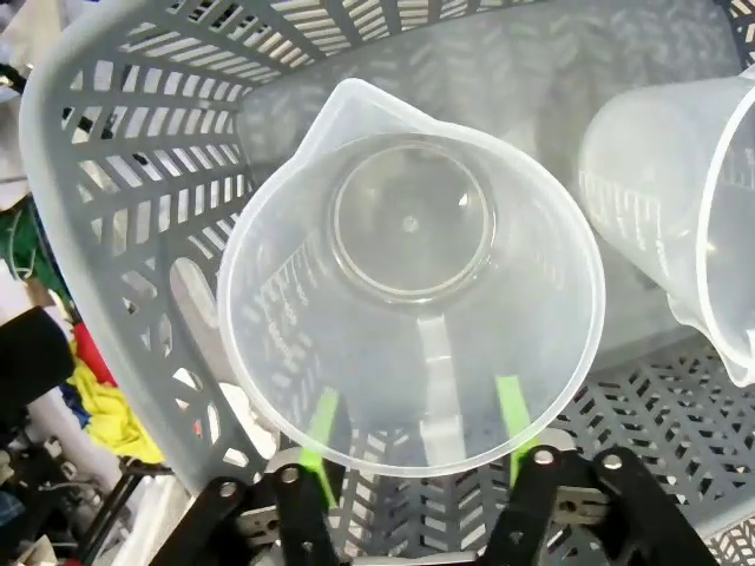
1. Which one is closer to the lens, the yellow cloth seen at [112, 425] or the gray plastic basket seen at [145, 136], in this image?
the gray plastic basket
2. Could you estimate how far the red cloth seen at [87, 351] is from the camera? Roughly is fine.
1076 millimetres
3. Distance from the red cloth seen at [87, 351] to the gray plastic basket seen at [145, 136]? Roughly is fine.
1268 millimetres
